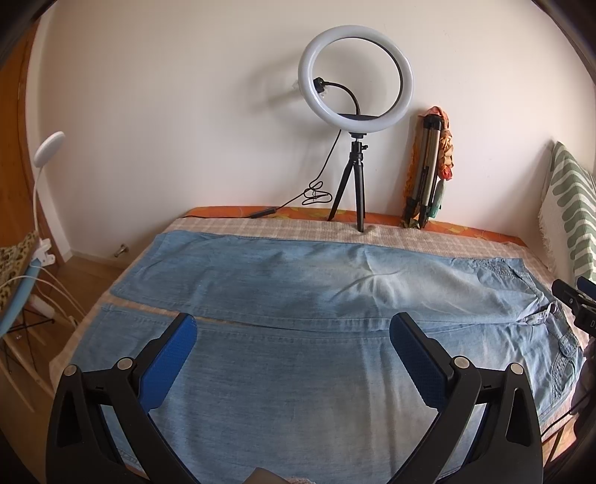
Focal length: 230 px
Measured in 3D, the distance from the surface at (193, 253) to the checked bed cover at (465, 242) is 67.6 centimetres.
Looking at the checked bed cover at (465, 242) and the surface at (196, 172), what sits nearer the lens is the checked bed cover at (465, 242).
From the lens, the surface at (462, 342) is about 24.9 centimetres away.
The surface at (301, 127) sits 52.3 centimetres from the camera.
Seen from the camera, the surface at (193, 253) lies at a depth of 45.7 centimetres.
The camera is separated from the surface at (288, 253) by 44.8 centimetres.
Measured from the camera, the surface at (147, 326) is 29.1 centimetres away.
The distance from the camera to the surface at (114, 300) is 33.2 centimetres.
